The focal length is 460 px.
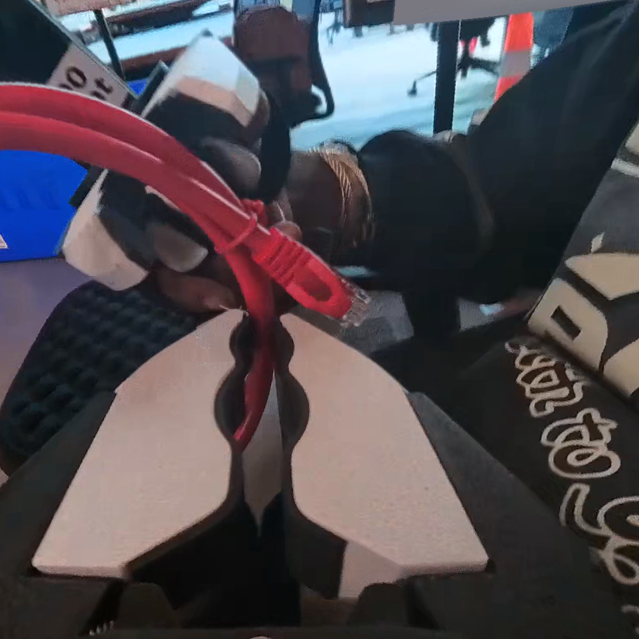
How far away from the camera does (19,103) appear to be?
8.5 cm

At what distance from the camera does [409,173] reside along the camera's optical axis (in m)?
0.35

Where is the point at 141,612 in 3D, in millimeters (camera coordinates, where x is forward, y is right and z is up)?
(52, -23, -37)

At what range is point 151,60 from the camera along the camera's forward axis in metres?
1.53

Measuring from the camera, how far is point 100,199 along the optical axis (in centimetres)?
13.4

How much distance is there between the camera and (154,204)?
6.25 inches

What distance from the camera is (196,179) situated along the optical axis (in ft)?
0.33

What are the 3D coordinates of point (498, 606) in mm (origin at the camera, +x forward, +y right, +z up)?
(59, 22, -37)

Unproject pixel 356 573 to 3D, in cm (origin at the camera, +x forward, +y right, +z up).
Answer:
(6.5, 0.5, -3.7)

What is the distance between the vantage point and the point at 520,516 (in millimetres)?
72

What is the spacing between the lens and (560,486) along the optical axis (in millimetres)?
187

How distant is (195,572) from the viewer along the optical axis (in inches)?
2.55
